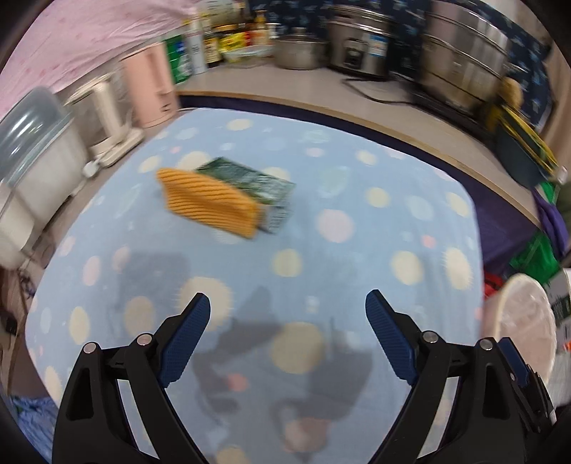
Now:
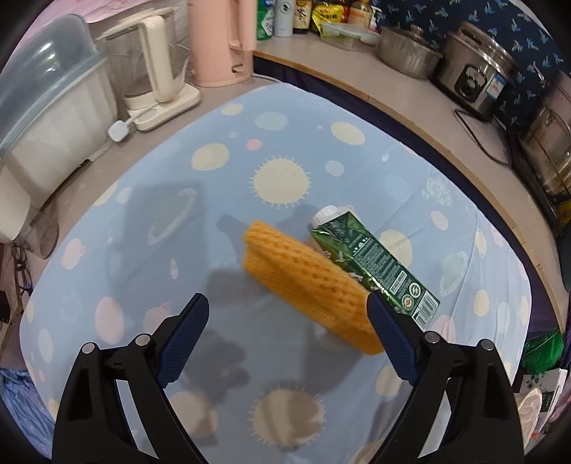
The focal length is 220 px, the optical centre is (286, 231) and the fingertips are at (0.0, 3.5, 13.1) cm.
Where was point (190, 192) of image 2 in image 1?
[138, 185]
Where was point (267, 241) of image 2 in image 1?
[172, 177]
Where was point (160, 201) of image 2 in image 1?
[121, 195]
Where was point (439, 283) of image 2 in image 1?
[317, 189]
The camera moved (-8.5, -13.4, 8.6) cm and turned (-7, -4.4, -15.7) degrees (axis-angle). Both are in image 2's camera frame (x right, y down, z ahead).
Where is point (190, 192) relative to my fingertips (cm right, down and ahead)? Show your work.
Same point in image 1: (138, 185)
Lens distortion: too large to triangulate
Depth by eye ≈ 22.1 cm
Right of the camera ≈ -10.4 cm
Down from the camera ≈ -4.2 cm
From the fingertips = (right, down, depth) − fingertips = (-10.4, -4.2, 22.1) − (0.0, 3.5, 13.1) = (-10.4, -7.7, 9.0) cm
Between the fingers? no
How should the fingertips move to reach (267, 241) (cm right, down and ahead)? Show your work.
Same point in image 1: (172, 177)
Lens distortion: too large to triangulate
Depth by eye ≈ 13.6 cm
Right of the camera = (x − centre x) × depth / focal length = (267 − 286) × 13.6 / 220 = -1.2 cm
Down from the camera = (y − centre y) × depth / focal length = (241 − 231) × 13.6 / 220 = 0.6 cm
From the fingertips = (right, down, depth) − fingertips = (-1.2, 0.6, 13.6) − (0.0, 3.5, 13.1) = (-1.2, -2.9, 0.5) cm
Between the fingers? no
